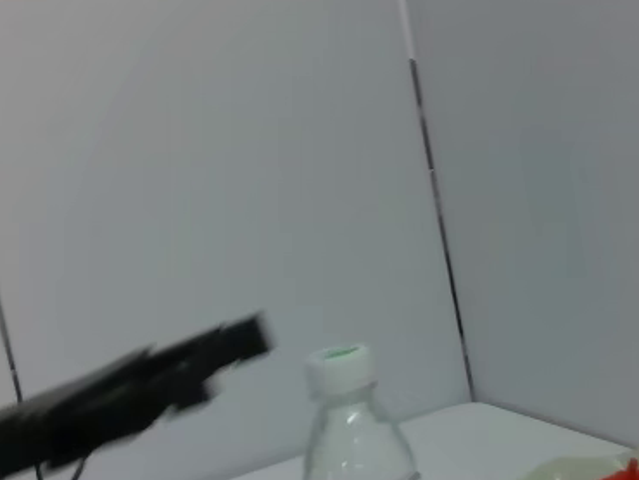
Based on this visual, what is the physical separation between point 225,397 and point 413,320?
0.633 ft

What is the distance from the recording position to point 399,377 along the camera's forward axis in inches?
38.93

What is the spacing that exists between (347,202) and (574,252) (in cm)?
23.5

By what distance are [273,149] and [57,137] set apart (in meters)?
0.18

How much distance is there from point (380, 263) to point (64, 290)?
283 millimetres

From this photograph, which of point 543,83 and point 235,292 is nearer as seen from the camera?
point 543,83

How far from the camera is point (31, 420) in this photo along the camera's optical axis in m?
0.48

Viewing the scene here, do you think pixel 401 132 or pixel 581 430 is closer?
pixel 581 430

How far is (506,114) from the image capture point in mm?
849

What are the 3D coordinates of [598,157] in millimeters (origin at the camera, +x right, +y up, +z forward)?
(203, 60, 754)

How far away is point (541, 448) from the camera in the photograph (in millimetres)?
840

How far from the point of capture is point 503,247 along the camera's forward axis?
90.2 centimetres

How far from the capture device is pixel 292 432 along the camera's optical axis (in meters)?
0.95

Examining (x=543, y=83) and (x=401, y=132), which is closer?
(x=543, y=83)

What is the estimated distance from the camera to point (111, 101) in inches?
34.75

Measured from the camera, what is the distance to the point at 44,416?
480mm

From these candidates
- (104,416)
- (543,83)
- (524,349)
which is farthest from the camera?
(524,349)

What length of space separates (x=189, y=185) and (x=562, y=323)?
337mm

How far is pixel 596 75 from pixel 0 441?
0.47m

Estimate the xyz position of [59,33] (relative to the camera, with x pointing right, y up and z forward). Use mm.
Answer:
(-208, 166, 866)

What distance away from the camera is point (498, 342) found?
3.116ft

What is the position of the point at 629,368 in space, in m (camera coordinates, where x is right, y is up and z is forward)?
(0.234, -0.097, 0.776)

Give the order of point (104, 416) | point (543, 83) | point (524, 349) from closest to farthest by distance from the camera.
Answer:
point (104, 416) < point (543, 83) < point (524, 349)
